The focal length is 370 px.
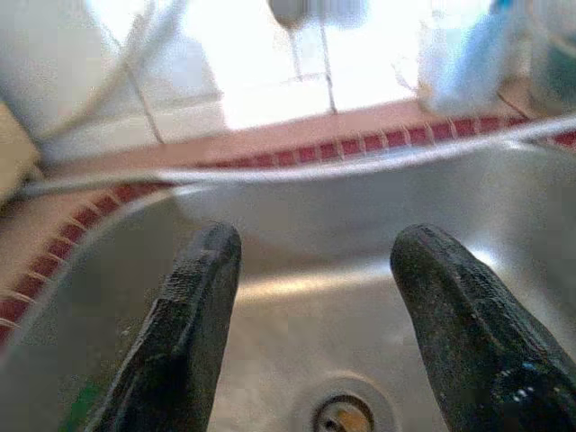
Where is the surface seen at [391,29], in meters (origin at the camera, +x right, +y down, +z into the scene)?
(0.089, -0.164, 0.319)

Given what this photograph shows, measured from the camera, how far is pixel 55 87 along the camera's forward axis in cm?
34.4

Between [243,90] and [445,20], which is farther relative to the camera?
[243,90]

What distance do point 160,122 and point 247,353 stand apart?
245mm

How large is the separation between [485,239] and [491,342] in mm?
303

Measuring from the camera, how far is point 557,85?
253 millimetres

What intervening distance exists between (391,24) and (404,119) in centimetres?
8.4

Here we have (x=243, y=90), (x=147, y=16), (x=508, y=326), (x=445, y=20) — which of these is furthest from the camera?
(x=243, y=90)

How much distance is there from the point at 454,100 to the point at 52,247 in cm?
33.5

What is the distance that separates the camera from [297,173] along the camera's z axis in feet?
0.969

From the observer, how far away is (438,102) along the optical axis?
302 mm

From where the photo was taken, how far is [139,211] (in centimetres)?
31.3

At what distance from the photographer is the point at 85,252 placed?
0.925 ft

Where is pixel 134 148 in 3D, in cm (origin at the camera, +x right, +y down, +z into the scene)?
(-16.5, -7.0, 37.9)

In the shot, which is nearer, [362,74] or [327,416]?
[327,416]

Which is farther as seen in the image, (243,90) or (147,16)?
(243,90)

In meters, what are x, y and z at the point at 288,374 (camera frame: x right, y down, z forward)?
(-0.003, 0.143, 0.323)

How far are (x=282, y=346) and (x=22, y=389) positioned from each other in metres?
0.200

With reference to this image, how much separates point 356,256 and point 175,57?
0.838ft

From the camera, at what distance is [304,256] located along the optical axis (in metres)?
0.365

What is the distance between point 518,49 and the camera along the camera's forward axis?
10.70 inches

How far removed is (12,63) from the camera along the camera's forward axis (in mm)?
330

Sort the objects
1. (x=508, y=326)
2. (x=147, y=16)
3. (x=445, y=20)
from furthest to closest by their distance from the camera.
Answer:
(x=147, y=16) > (x=445, y=20) > (x=508, y=326)
